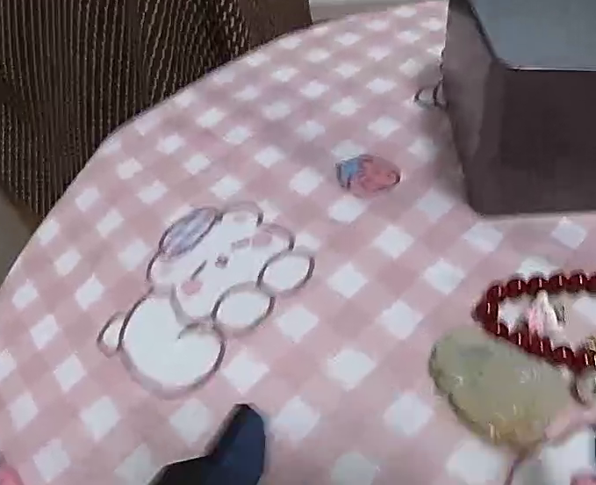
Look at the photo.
> Out of point 157,452 and point 592,185, which is closer in?
point 157,452
> Tell me whether point 197,286 is closer to the camera than point 249,421. True or false?
false
> Estimate the camera's range to point 200,348. I need it in inches.
7.1
> Distance between point 157,452 and point 197,286 please
I need it in inches.
2.5
> Quick one: depth of point 46,370 in inches?
7.2
> Report the depth value at point 311,245. I need it in inches.
8.0
